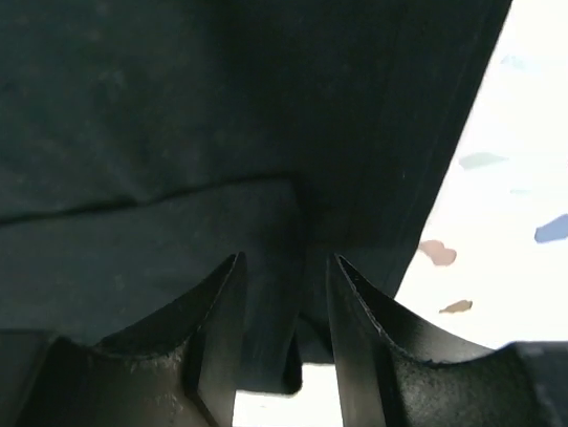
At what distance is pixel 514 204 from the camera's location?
0.135m

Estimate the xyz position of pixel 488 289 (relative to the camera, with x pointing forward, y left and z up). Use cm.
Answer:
(16.5, -8.3, -3.1)

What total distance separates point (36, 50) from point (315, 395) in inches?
8.84

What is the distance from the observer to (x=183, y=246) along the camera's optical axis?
0.173m

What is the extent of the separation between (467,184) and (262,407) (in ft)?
0.700

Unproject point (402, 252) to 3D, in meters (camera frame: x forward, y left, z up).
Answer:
(0.157, -0.045, -0.015)

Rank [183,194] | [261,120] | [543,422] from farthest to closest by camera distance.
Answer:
[183,194] > [261,120] > [543,422]

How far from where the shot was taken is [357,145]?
12.9 centimetres

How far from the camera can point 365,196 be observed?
0.464ft

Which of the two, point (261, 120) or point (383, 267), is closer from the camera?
point (261, 120)

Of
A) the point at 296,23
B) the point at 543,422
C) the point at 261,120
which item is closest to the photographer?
the point at 543,422

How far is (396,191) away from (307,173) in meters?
0.030

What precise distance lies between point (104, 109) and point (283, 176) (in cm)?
6.3

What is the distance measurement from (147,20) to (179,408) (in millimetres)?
100

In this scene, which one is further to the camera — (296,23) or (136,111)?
(136,111)

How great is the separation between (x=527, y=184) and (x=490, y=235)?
0.024 metres

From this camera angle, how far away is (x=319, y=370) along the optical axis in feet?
0.757

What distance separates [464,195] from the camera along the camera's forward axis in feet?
0.447

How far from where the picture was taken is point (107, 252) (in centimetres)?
18.4

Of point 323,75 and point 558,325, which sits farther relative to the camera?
point 558,325

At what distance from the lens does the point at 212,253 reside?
0.172 metres

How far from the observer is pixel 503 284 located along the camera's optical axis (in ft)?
0.530

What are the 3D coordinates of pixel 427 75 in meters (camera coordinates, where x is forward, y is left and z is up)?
(0.111, -0.039, 0.038)
